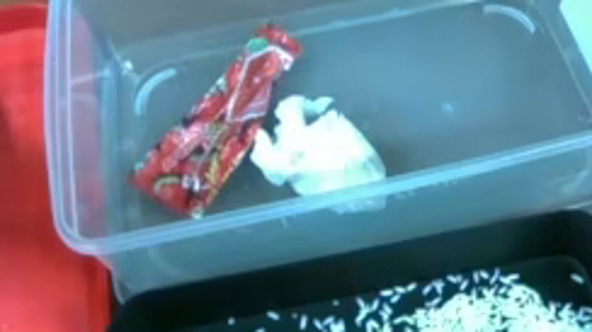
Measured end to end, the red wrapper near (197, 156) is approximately 13 centimetres.
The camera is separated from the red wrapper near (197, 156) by 46 centimetres.
